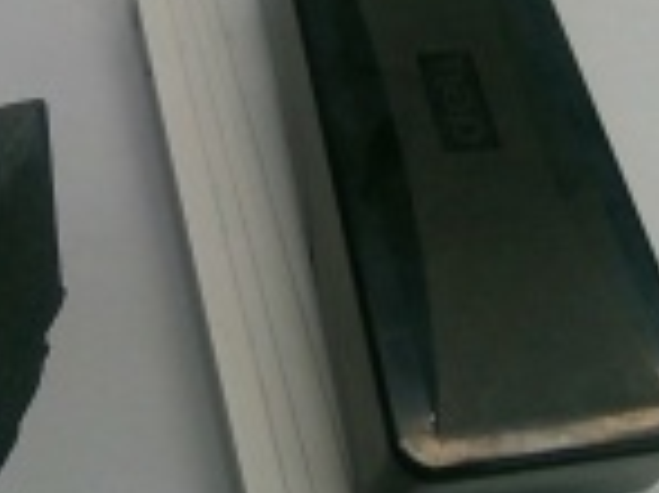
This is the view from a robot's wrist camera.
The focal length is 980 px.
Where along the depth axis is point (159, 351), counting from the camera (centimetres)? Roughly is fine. 17 centimetres.
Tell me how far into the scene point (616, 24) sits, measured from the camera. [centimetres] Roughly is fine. 22 centimetres.
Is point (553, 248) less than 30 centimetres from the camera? Yes.
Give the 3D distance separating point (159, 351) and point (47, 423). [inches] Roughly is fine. 1 inch.
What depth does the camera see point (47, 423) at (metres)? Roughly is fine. 0.16 metres.
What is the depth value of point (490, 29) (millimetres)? 176 millimetres.
